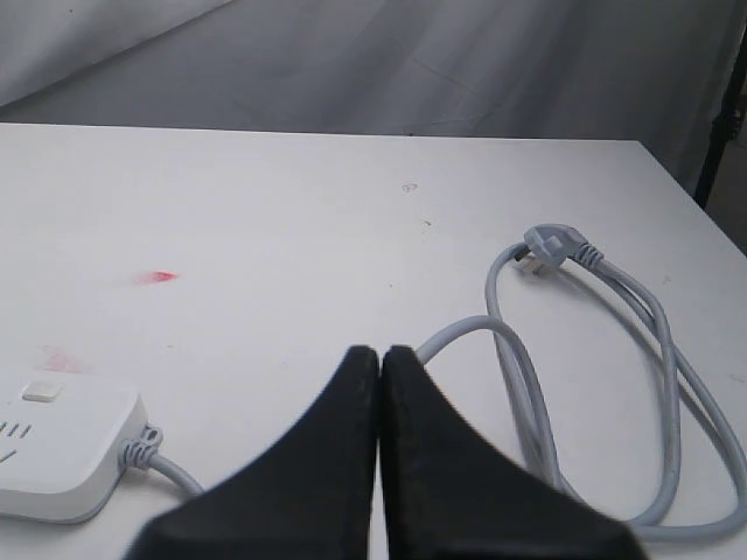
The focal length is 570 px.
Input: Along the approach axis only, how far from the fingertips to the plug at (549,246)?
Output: 0.304 m
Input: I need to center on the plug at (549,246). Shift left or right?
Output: right
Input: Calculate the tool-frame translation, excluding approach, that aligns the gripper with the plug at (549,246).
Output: right: 0.135 m; down: 0.069 m
